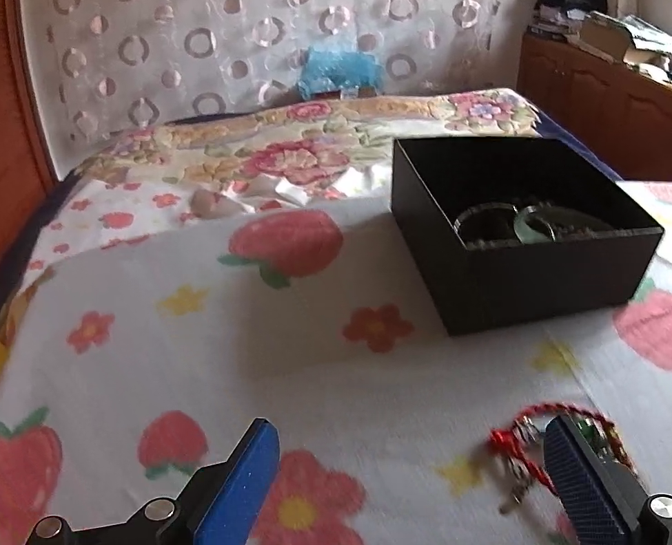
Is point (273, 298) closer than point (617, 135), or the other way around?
point (273, 298)

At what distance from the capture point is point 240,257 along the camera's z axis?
0.271m

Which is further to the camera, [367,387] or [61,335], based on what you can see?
[61,335]

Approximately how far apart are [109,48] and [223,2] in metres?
0.563

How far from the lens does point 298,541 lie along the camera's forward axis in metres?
0.133

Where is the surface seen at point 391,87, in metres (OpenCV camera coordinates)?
(0.240, -0.922, 1.946)

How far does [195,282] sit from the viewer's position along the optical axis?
0.838ft

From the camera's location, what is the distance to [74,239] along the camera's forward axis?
2.351 feet

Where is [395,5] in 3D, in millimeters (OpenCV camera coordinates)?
(221, -1272, 1710)

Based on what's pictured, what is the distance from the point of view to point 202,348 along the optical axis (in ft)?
0.699

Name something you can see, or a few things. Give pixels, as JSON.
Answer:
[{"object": "black jewelry box", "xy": [524, 230]}, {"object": "red cord bracelet", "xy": [542, 451]}]

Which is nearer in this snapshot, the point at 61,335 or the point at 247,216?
the point at 61,335

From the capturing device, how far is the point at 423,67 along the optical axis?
1898 millimetres

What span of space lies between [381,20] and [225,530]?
2.113m

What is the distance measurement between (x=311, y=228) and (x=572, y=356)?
0.608 feet

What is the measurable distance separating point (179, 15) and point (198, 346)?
1921 millimetres

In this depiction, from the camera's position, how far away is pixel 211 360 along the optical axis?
0.677ft

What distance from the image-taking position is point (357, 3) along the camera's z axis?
1700 mm
